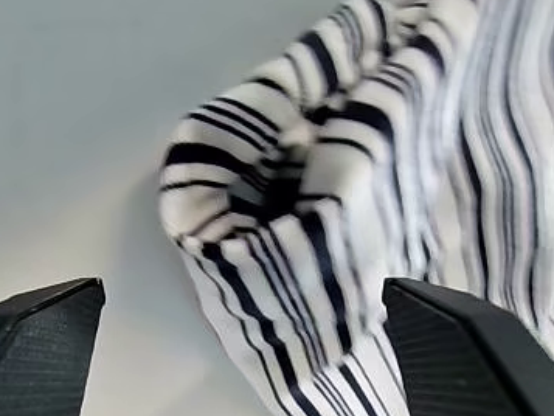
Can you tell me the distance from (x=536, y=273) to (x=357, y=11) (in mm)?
117

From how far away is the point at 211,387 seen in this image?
0.411ft

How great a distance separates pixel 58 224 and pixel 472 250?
4.76 inches

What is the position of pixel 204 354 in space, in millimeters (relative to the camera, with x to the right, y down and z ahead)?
(-19, 38, 119)

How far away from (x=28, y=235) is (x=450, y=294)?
92 millimetres

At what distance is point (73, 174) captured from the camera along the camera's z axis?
107 millimetres

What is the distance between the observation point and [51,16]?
0.330 ft

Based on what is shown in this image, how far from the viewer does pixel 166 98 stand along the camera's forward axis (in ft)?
0.360

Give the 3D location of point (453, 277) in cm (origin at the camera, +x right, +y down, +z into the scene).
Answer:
(5.6, 2.2, 15.1)

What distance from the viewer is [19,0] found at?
9.8 cm

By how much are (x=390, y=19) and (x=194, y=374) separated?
99 millimetres

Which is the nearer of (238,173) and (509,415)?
(509,415)

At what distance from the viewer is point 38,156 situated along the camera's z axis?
104mm

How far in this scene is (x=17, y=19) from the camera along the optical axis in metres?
0.098

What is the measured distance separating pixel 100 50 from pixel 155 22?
14 mm

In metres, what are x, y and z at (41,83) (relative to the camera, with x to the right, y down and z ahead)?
(-0.050, -0.026, 0.102)

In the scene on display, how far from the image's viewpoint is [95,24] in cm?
10.4

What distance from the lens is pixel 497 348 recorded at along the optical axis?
0.063 meters

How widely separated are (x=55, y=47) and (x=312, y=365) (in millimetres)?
99
